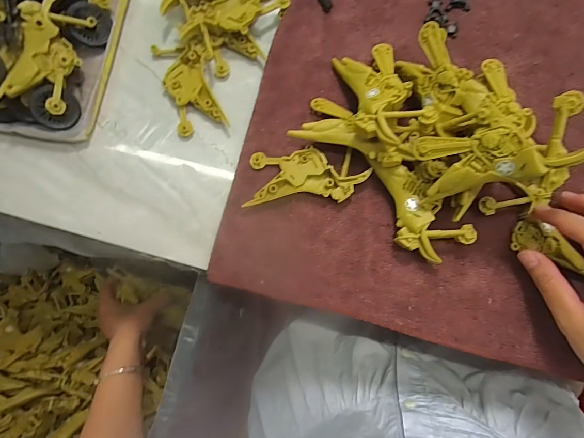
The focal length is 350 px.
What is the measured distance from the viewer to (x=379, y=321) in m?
0.280

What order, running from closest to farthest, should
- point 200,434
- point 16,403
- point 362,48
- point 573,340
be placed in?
point 573,340 → point 362,48 → point 200,434 → point 16,403

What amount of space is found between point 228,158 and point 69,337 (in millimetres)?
500

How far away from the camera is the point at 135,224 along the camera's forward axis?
12.47 inches

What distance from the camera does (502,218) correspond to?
273mm

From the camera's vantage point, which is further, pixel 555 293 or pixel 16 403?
pixel 16 403

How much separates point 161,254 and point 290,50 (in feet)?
0.700

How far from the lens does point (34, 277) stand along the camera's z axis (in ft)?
1.973

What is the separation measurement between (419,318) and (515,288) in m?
0.077

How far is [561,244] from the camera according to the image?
0.259 m

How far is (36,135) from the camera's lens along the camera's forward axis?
32.2 centimetres

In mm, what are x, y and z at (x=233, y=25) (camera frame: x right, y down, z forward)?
(-50, -165, 299)

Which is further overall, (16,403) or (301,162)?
(16,403)

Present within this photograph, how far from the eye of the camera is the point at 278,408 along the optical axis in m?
0.413

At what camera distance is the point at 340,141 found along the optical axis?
27.6cm

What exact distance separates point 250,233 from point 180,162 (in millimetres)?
93

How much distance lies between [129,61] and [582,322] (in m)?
0.421

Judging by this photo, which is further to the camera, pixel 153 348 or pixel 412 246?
pixel 153 348

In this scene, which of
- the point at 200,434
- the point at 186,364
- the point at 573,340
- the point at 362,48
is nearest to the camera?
the point at 573,340

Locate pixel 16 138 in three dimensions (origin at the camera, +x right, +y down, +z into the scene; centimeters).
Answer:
(-25.9, -7.6, 33.7)

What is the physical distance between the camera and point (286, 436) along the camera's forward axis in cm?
37.2

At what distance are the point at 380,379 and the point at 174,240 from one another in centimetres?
25.7

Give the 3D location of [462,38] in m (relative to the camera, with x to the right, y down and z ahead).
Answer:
(0.146, -0.154, 0.291)
